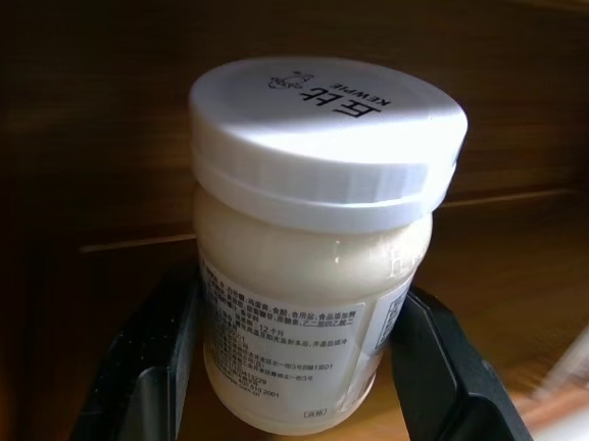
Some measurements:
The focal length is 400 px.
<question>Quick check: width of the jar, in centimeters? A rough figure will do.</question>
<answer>4 cm</answer>
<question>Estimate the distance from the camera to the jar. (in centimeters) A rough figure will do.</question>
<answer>6 cm</answer>
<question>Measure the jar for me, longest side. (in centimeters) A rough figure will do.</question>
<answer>9 cm</answer>
